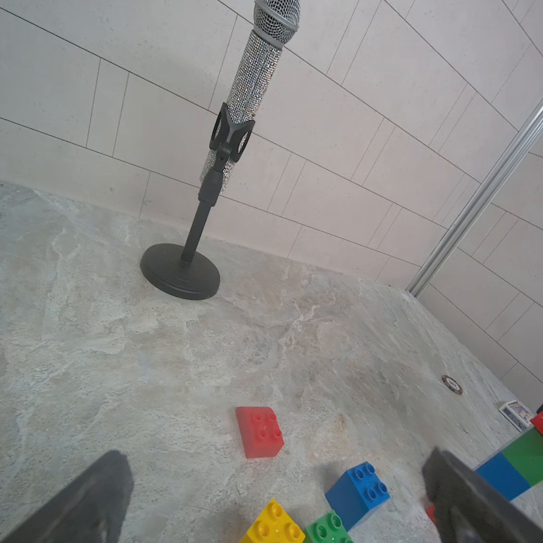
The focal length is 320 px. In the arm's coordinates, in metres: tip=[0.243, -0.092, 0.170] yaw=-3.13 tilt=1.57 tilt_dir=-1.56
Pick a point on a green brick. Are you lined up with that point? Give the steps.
Green brick: at (530, 454)
Spot straight below the gripper: below the image
Gap right in the image ≈ 0.300 m
Gap up in the image ≈ 0.141 m
Image right, in the arm's axes = (cos(yaw), sin(yaw)) = (cos(-3.13), sin(-3.13)) = (-1.000, -0.012)
Image up, in the arm's axes = (-sin(yaw), cos(yaw)) = (0.012, -1.000)
Move = gap right × image right + gap up × image up = 0.300 × (-1.000, -0.012) + 0.141 × (0.012, -1.000) = (-0.298, -0.145) m
New position = tip + move = (0.243, -0.092) + (-0.298, -0.145) = (-0.055, -0.237) m
Distance to move = √((-0.298)² + (-0.145)²) = 0.331 m
Lined up (within 0.02 m)? 0.331 ≥ 0.02, so no
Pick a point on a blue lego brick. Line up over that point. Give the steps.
Blue lego brick: at (357, 493)
Spot straight below the gripper: below the image
Gap right in the image ≈ 0.128 m
Gap up in the image ≈ 0.095 m
Image right, in the arm's axes = (cos(yaw), sin(yaw)) = (cos(-3.13), sin(-3.13)) = (-1.000, -0.012)
Image up, in the arm's axes = (-sin(yaw), cos(yaw)) = (0.012, -1.000)
Move = gap right × image right + gap up × image up = 0.128 × (-1.000, -0.012) + 0.095 × (0.012, -1.000) = (-0.127, -0.097) m
New position = tip + move = (0.243, -0.092) + (-0.127, -0.097) = (0.116, -0.189) m
Distance to move = √((-0.127)² + (-0.097)²) = 0.160 m
Lined up before the move (within 0.02 m)? 0.160 ≥ 0.02, so no
